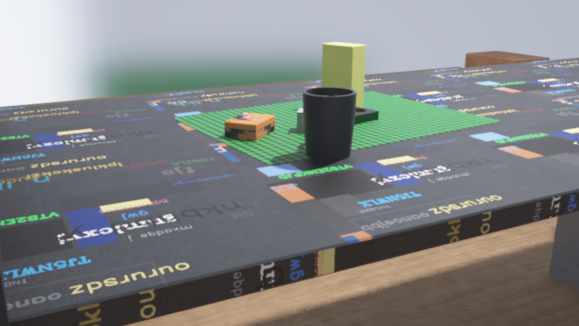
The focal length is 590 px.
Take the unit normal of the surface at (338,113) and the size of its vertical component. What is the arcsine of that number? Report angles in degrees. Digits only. 3
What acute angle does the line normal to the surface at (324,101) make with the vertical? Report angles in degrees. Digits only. 89
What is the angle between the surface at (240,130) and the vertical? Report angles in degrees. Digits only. 0
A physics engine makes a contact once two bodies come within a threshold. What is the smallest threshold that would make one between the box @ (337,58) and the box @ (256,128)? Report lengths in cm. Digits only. 18
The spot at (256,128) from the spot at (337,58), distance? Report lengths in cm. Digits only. 26
